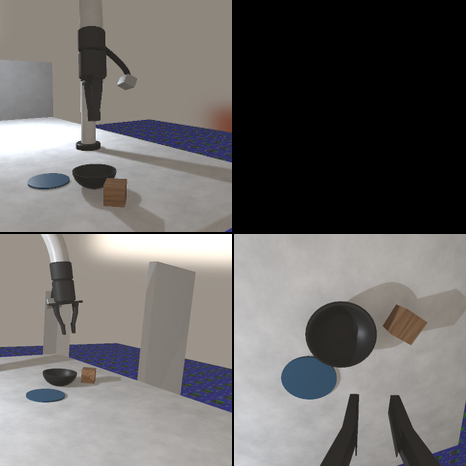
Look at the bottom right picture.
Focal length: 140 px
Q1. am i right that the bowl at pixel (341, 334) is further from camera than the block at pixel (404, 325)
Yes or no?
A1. yes

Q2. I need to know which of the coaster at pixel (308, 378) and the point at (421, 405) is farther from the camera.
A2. the point at (421, 405)

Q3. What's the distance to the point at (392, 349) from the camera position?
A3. roughly 25.8 cm

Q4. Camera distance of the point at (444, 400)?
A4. roughly 33.9 cm

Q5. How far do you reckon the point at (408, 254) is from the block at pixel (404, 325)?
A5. roughly 10.0 cm

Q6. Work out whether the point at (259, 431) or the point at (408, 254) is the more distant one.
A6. the point at (259, 431)

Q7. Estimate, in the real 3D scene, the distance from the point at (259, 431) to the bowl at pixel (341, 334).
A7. roughly 28.4 cm

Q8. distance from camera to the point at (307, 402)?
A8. roughly 29.8 cm

